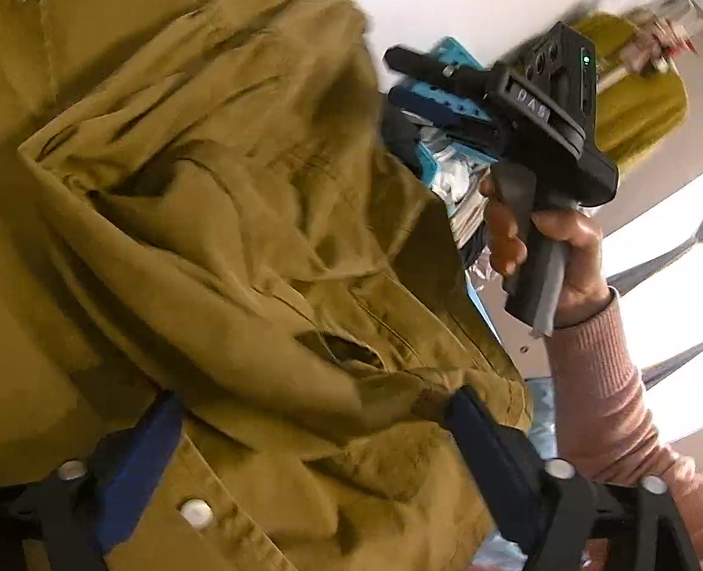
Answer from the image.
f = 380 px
depth of pixel column 436, row 254
Measure in cm. Answer in a sentence.
I'd estimate 26.2 centimetres.
Measured from the camera, is pixel column 434, row 206 farther than pixel column 308, row 195? (yes/no)
Yes.
Give the depth of pixel column 115, row 494 relative to the camera. Measure in cm. Tell me briefly.
Depth: 6.0 centimetres.
What depth does the camera see pixel column 379, row 49 at? Measure in cm. Tell me briefly.
58.9 centimetres, roughly.
Find the distance between pixel column 211, row 452 and the camera. Measure in cm. Tell me briefly.
Close to 12.1 centimetres.
Give the depth of pixel column 527, row 21 relative to the camera. Measure in cm. Answer in a sentence.
The depth is 71.0 centimetres.
